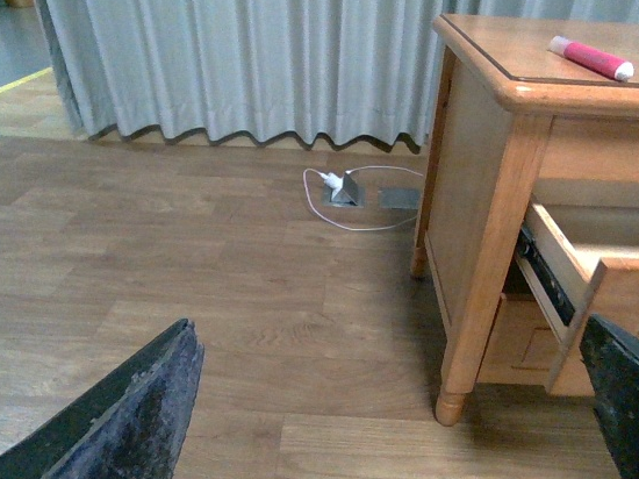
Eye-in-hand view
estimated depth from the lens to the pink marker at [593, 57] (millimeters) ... 410
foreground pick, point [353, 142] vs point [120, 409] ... point [120, 409]
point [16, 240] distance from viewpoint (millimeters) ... 1092
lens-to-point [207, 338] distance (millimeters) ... 842
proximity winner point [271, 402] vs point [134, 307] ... point [271, 402]
